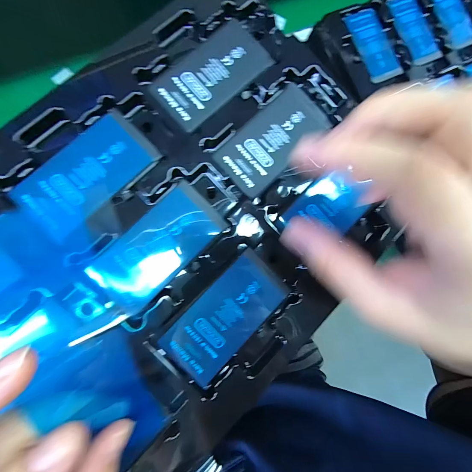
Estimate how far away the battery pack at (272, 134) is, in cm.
17.9
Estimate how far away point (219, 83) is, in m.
0.17
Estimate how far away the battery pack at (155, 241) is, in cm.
16.2
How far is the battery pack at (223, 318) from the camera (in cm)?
16.5
